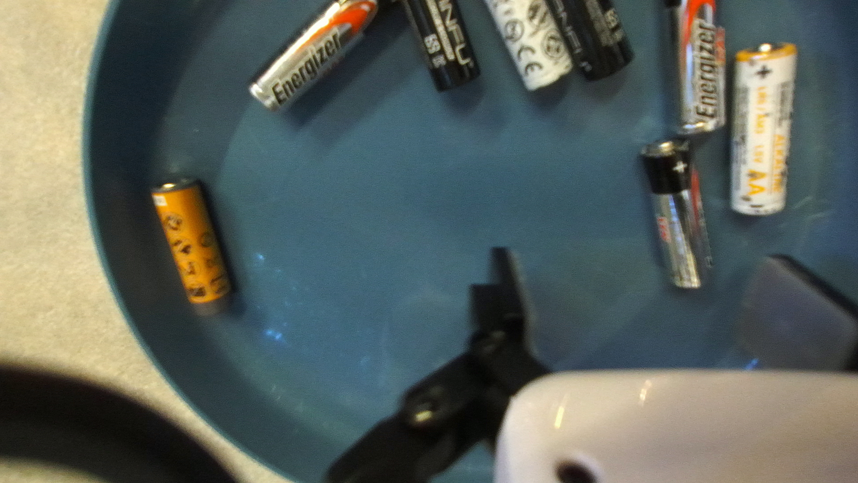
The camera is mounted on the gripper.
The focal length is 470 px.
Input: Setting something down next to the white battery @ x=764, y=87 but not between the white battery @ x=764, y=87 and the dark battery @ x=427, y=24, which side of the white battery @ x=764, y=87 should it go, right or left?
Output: right
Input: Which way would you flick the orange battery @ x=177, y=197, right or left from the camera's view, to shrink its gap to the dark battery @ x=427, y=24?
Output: right
